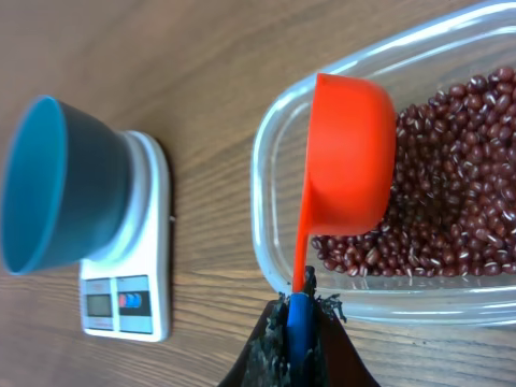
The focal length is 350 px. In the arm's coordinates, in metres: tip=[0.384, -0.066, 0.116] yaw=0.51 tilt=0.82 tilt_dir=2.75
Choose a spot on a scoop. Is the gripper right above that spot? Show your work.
Scoop: pixel (352, 138)
Spot straight below the gripper: (386, 300)
Gap right in the picture ≈ 0.008 m, after correcting for the viewing angle (in raw pixels, the point is left of the landing spot)
Gap up in the picture ≈ 0.054 m
Picture right, in the arm's axes = (cos(yaw), sin(yaw)) = (cos(0.51), sin(0.51)) = (0.873, 0.488)
Picture up, in the arm's axes = (-sin(yaw), cos(yaw)) = (-0.488, 0.873)
Move = gap right · picture right + gap up · picture up = 0.008 · (0.873, 0.488) + 0.054 · (-0.488, 0.873) = (-0.019, 0.051) m
Target = tip + move = (0.384, -0.066) + (-0.019, 0.051) = (0.365, -0.015) m
Length of the move = √((-0.019)² + 0.051²) = 0.054 m
Lined up (within 0.02 m)? 0.054 ≥ 0.02, so no
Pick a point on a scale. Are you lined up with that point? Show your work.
Scale: pixel (125, 270)
Spot straight below the gripper: (386, 300)
Gap right in the picture ≈ -0.303 m
Gap up in the picture ≈ 0.002 m
Picture right, in the arm's axes = (cos(yaw), sin(yaw)) = (cos(0.51), sin(0.51)) = (0.873, 0.488)
Picture up, in the arm's axes = (-sin(yaw), cos(yaw)) = (-0.488, 0.873)
Move = gap right · picture right + gap up · picture up = -0.303 · (0.873, 0.488) + 0.002 · (-0.488, 0.873) = (-0.265, -0.146) m
Target = tip + move = (0.384, -0.066) + (-0.265, -0.146) = (0.119, -0.212) m
Length of the move = √((-0.265)² + (-0.146)²) = 0.303 m
Lined up (within 0.02 m)? 0.303 ≥ 0.02, so no
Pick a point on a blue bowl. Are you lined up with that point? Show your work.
Blue bowl: pixel (66, 188)
Spot straight below the gripper: (386, 300)
Gap right in the picture ≈ -0.257 m
Gap up in the picture ≈ 0.068 m
Picture right, in the arm's axes = (cos(yaw), sin(yaw)) = (cos(0.51), sin(0.51)) = (0.873, 0.488)
Picture up, in the arm's axes = (-sin(yaw), cos(yaw)) = (-0.488, 0.873)
Move = gap right · picture right + gap up · picture up = -0.257 · (0.873, 0.488) + 0.068 · (-0.488, 0.873) = (-0.258, -0.066) m
Target = tip + move = (0.384, -0.066) + (-0.258, -0.066) = (0.126, -0.132) m
Length of the move = √((-0.258)² + (-0.066)²) = 0.266 m
Lined up (within 0.02 m)? 0.266 ≥ 0.02, so no
